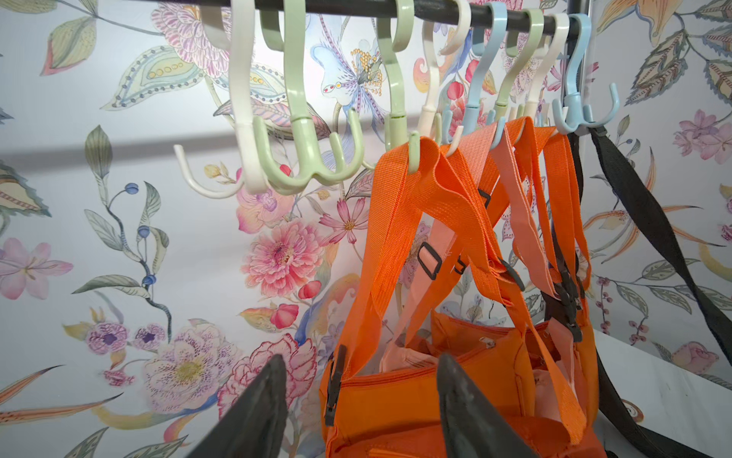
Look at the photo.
In a nearest-first ordering of the white hook at column 242, row 42 and the strap at column 641, row 205 by distance from the camera, would placing the strap at column 641, row 205 first be wrong or correct?

Wrong.

To approach the strap at column 641, row 205 from the side away from the white hook at column 242, row 42, do I come in from the right or left, in the camera view?

Right.

Tap the white hook at column 242, row 42 on its side nearest the strap at column 641, row 205. Does it scoot left or right as the camera sees it?

Left.

If the strap at column 641, row 205 were picked up and set down right beside the white hook at column 242, row 42, would it have moved mostly toward the camera or away from the camera?

Toward the camera.

